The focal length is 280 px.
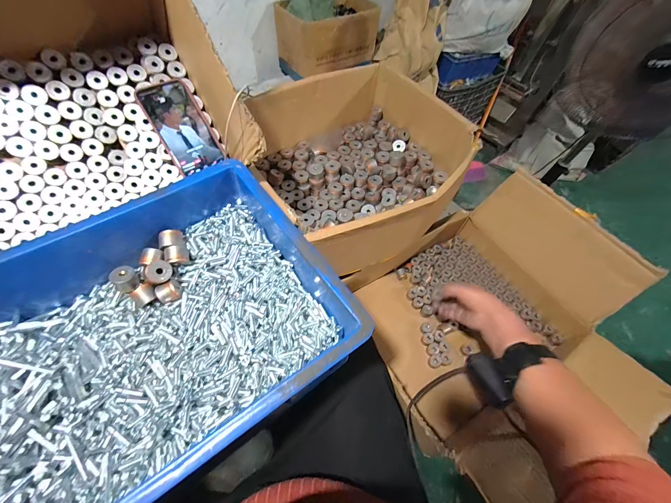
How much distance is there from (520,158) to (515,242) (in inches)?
63.80

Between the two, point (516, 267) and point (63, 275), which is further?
point (516, 267)

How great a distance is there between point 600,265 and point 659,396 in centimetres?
23.5

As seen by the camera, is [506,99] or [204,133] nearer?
[204,133]

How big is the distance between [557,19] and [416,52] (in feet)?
2.864

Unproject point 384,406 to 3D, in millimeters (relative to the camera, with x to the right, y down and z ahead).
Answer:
(73, 231, 422)

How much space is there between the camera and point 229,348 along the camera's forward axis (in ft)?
1.134

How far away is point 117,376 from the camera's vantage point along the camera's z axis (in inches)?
12.48

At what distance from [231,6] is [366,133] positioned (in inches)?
28.82

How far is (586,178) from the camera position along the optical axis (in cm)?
198.6

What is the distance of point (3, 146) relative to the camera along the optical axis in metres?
0.410

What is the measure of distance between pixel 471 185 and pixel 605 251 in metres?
1.465

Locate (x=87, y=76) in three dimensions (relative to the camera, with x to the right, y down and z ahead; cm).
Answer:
(-38.7, -27.3, 44.3)

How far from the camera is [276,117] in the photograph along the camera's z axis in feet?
2.174

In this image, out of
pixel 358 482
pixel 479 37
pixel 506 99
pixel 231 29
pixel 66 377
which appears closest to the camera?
pixel 66 377

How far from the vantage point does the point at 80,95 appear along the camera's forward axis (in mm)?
443

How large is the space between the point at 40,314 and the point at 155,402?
204 millimetres

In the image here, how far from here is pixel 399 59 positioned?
1220 mm

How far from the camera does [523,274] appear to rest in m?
0.687

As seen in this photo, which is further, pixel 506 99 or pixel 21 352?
pixel 506 99

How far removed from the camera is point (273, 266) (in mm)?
399

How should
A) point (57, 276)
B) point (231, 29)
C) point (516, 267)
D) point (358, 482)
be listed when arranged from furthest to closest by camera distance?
point (231, 29), point (516, 267), point (358, 482), point (57, 276)

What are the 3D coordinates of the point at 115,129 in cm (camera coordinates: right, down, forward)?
(-36.0, -20.0, 46.5)
